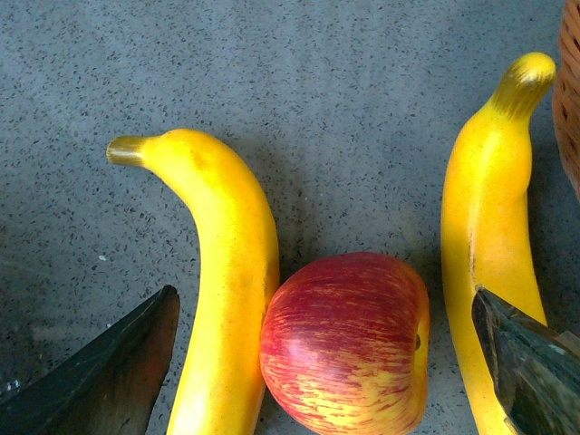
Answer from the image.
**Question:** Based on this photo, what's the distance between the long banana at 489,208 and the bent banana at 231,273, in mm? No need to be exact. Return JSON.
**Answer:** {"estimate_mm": 122}

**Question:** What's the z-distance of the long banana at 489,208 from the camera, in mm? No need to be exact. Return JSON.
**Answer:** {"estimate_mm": 165}

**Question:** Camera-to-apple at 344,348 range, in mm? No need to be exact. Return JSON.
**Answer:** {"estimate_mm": 121}

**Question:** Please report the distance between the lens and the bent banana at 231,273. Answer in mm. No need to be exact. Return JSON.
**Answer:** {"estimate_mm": 163}

